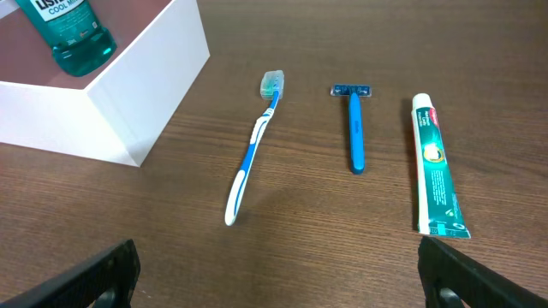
Sliding the teal Colgate toothpaste tube seen at x=440, y=215 away from the blue razor seen at x=354, y=91? Push it left or right, as the camera sees it?
right

Which side of the teal Colgate toothpaste tube seen at x=440, y=215, right or left in the camera view, faces away from the toothbrush seen at x=272, y=79?
right

If a depth map placed the toothbrush seen at x=272, y=79 at the distance where the teal Colgate toothpaste tube seen at x=440, y=215 really is, would the mapped distance for the toothbrush seen at x=272, y=79 be too low or too high?
too low

To make 'the teal Colgate toothpaste tube seen at x=440, y=215 is ___ the camera than the blue razor seen at x=354, y=91' false, which would you put in the blank, closer to or farther from?
farther from

With y measured upward from the image's bottom edge, is the y of the teal Colgate toothpaste tube seen at x=440, y=215 less than the y of the blue razor seen at x=354, y=91?
yes

